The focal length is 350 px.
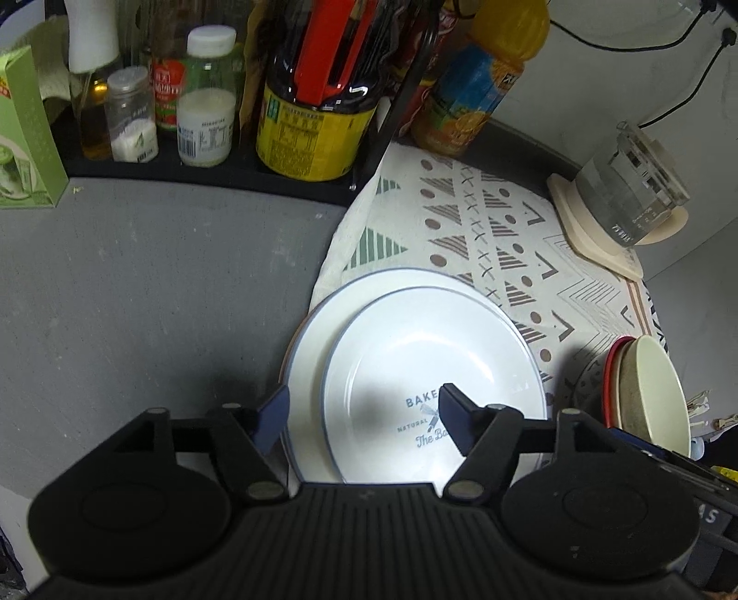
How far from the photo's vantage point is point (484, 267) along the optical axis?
1.165 ft

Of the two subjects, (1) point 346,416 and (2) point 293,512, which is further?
(1) point 346,416

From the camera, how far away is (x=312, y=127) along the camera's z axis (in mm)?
242

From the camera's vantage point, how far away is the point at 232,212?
11.32 inches

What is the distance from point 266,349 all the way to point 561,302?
0.350 metres

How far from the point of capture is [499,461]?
2.72 inches

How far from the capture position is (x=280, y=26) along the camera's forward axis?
0.201 m

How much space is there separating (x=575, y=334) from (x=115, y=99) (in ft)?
1.789

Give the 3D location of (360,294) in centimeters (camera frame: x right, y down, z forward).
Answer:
(-0.3, -0.9, 25.0)

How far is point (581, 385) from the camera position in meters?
0.285

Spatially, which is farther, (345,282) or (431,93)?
(431,93)

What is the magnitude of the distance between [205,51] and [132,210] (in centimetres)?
15.6

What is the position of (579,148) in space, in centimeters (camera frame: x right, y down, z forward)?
(39.1, -28.9, 48.4)

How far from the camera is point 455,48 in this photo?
0.305 m

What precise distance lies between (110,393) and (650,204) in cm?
64.0

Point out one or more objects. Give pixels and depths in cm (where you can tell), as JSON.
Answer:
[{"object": "patterned cloth", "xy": [484, 231], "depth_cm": 38.2}, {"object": "larger white plate", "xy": [309, 364], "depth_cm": 21.1}, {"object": "pale green bowl", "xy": [655, 393]}]

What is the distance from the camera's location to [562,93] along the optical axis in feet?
1.276

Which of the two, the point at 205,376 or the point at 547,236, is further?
the point at 547,236
